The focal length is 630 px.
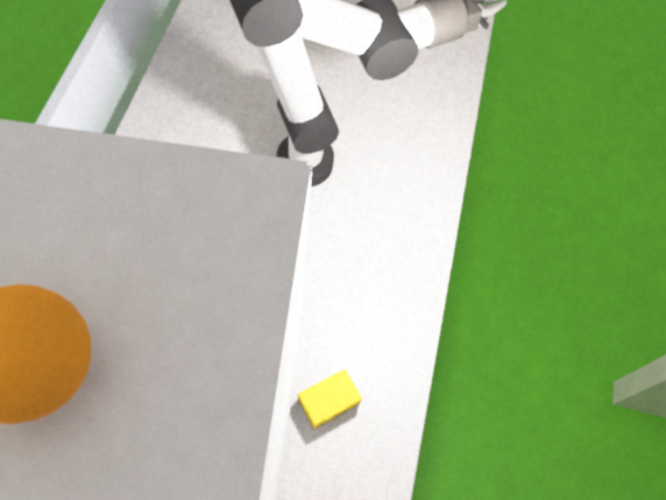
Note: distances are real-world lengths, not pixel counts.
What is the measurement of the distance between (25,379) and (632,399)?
6.225ft

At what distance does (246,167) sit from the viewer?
47.9 cm

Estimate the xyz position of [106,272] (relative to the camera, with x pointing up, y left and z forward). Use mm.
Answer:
(-15, 158, 433)

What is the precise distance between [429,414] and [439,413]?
3.3cm

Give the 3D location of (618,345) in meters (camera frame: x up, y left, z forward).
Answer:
(-0.309, -0.923, 2.040)

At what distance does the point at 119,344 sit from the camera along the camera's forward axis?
1.351 feet

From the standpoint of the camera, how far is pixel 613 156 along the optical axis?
93.42 inches

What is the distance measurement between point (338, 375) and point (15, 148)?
0.618 m

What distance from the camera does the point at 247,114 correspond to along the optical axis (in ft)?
3.999

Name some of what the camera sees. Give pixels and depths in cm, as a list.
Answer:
- sponge (328, 399): 95.2 cm

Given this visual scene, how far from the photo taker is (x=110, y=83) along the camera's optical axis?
119.1 cm

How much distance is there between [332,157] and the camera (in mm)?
1147

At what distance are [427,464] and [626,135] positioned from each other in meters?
1.484

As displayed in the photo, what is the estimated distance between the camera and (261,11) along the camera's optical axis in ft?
2.471

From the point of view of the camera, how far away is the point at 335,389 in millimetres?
959
